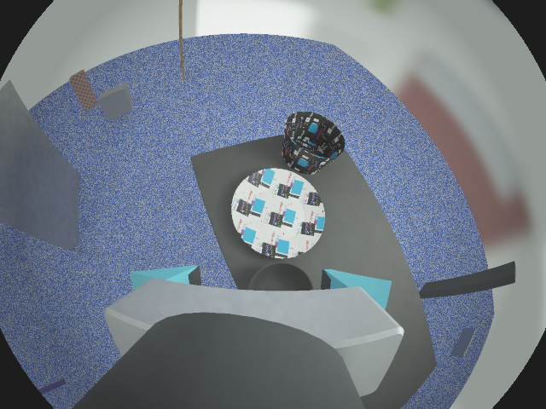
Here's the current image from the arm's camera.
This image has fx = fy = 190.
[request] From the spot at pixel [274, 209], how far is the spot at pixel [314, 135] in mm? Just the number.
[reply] 286
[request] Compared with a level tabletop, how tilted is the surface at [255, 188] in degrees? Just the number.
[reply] 23
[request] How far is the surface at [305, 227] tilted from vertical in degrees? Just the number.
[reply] 69
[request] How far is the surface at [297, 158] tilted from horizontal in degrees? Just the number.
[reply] 80
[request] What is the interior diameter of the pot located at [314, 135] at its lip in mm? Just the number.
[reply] 174
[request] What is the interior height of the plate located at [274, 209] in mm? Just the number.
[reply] 23
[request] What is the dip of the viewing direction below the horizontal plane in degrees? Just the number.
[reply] 64
